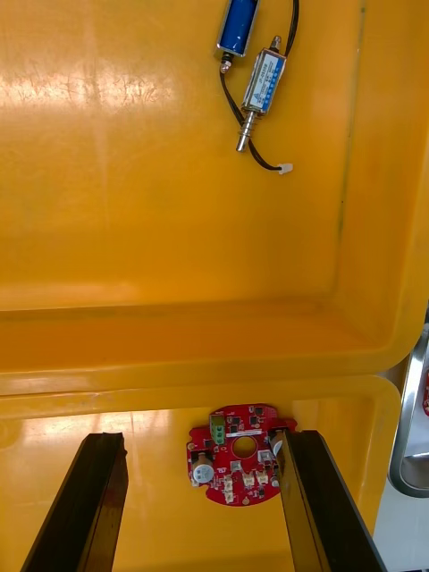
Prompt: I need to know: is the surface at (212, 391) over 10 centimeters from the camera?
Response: yes

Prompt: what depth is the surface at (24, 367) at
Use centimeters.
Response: around 18.1 centimeters

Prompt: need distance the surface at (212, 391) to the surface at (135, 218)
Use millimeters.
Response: around 115 millimeters

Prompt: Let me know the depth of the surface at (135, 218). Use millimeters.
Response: around 222 millimeters

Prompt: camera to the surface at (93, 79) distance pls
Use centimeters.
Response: around 19.4 centimeters

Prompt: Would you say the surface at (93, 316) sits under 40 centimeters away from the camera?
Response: yes

